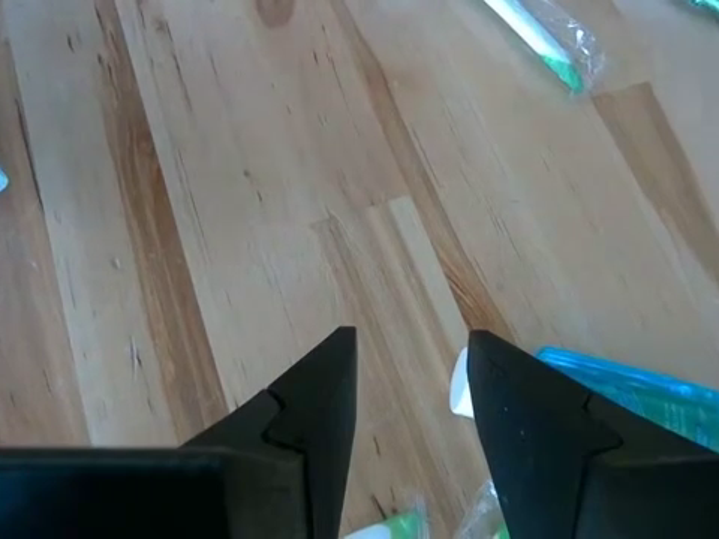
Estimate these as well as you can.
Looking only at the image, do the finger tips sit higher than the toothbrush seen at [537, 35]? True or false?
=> false
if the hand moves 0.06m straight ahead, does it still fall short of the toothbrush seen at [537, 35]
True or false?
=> true
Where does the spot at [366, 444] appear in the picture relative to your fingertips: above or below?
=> below
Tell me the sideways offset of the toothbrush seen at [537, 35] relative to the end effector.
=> right 6.4cm
